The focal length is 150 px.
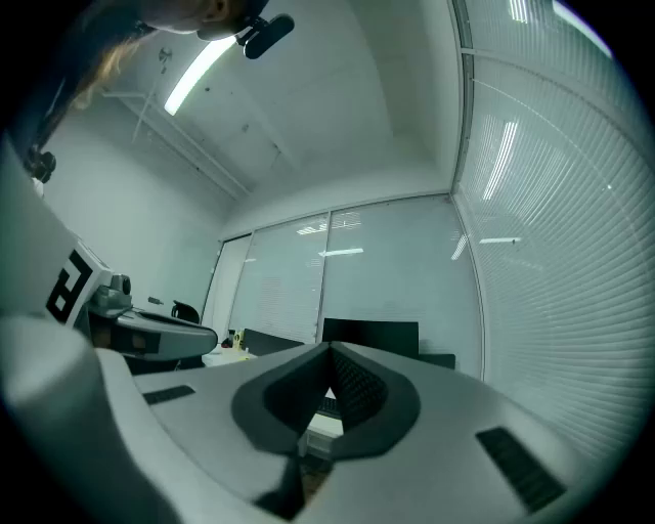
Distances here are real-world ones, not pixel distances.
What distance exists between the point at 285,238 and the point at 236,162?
2057 mm

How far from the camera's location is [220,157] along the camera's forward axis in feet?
7.104

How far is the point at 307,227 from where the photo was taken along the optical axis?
170.9cm

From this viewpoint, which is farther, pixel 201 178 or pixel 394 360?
pixel 201 178

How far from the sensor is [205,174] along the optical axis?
7.600 ft

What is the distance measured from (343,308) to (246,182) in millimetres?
3174

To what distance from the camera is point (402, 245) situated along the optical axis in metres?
1.178

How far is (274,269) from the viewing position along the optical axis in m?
1.689

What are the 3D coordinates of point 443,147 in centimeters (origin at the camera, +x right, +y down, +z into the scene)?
(105.5, -108.8, 103.7)

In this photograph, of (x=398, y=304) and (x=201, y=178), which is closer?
(x=398, y=304)

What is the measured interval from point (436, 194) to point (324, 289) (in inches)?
53.01

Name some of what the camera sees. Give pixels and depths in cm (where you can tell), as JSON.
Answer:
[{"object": "monitor", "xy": [370, 334], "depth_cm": 88.9}, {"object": "keyboard", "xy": [328, 406]}]

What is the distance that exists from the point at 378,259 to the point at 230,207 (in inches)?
131.12

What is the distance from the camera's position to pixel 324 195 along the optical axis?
69.27 inches

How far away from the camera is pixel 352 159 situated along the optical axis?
6.035 ft

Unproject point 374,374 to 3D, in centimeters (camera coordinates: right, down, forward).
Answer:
(2.1, 5.3, 6.4)

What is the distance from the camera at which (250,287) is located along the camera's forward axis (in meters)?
1.769

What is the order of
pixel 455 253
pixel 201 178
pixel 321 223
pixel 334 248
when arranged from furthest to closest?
pixel 201 178
pixel 321 223
pixel 334 248
pixel 455 253
